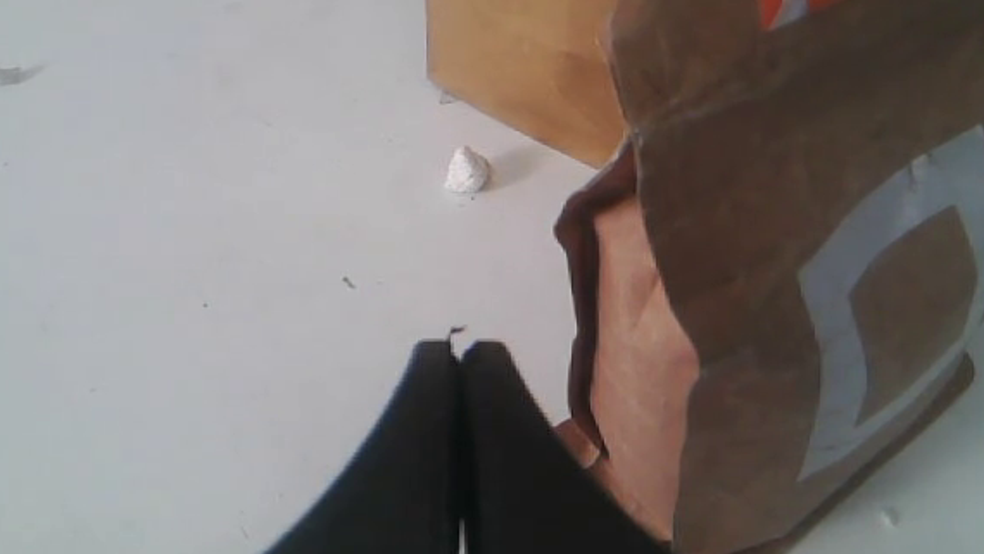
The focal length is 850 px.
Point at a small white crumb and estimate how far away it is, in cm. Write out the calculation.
Location: (468, 175)
Edges: (461, 194), (477, 154)
Size in pixels = sqrt((477 - 461)**2 + (194 - 154)**2) = 43 px
True size ~ 1.8 cm
Depth = focal length * true size / size in pixels = 850 * 1.8 / 43 = 35.6 cm
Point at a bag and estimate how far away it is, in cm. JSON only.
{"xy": [786, 247], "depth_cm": 16.1}
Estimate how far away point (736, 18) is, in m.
0.136
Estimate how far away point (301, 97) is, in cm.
42.9
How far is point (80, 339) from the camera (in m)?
0.328
